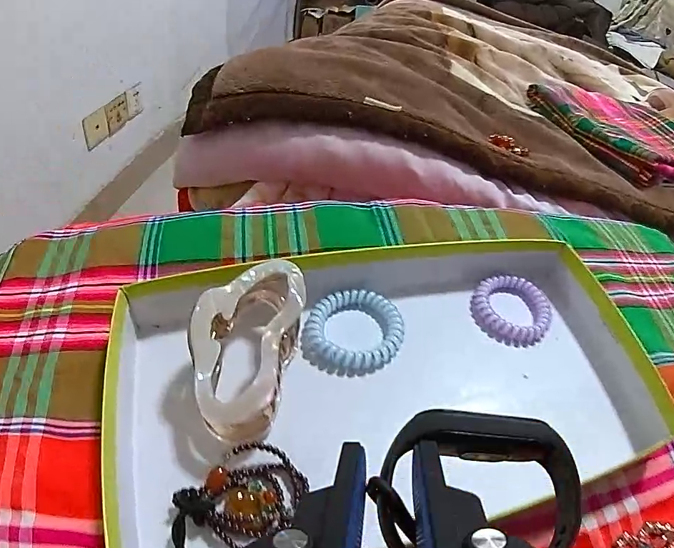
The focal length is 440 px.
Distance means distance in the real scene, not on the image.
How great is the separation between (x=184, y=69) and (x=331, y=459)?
4.741ft

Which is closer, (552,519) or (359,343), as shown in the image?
(552,519)

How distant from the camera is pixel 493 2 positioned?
1.829 meters

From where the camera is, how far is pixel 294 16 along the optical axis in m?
2.008

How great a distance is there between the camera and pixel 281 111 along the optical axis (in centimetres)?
43.6

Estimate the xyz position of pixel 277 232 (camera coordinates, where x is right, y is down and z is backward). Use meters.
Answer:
(-0.040, -0.028, -0.296)

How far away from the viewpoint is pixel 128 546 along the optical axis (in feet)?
0.451

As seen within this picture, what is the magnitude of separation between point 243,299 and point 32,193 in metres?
0.910

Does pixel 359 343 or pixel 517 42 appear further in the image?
pixel 517 42

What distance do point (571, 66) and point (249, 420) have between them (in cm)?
111.2

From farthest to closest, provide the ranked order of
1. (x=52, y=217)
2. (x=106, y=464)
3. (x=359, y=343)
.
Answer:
(x=52, y=217) → (x=359, y=343) → (x=106, y=464)

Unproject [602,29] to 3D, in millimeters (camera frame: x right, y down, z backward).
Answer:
(1321, -1369, -1756)

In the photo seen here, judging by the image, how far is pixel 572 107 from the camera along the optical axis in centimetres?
63.6

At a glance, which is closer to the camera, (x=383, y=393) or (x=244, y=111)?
(x=383, y=393)

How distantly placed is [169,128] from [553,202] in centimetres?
122.4

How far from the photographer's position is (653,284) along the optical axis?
0.985 feet

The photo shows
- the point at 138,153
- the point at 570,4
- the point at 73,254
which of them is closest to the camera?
the point at 73,254

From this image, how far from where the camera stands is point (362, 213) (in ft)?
1.041

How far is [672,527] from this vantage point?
15.5 centimetres

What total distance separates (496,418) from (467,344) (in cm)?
12.4

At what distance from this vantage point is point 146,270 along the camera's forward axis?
0.878 feet

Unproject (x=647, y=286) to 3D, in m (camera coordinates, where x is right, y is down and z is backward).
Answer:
(0.253, 0.002, -0.296)
